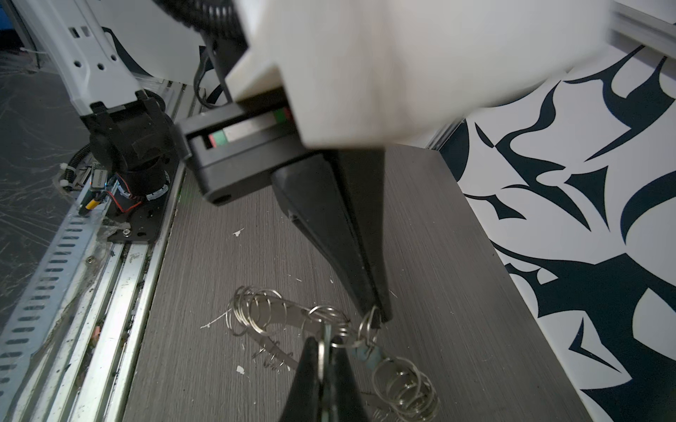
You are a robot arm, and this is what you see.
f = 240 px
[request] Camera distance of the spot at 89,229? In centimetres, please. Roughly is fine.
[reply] 34 centimetres.
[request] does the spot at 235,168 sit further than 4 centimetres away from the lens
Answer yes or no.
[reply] Yes.
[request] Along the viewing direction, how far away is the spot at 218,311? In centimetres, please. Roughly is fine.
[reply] 33 centimetres.
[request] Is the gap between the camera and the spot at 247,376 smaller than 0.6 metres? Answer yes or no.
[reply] Yes.
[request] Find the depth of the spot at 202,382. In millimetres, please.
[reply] 283 millimetres.
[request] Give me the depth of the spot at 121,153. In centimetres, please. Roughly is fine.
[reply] 30 centimetres.
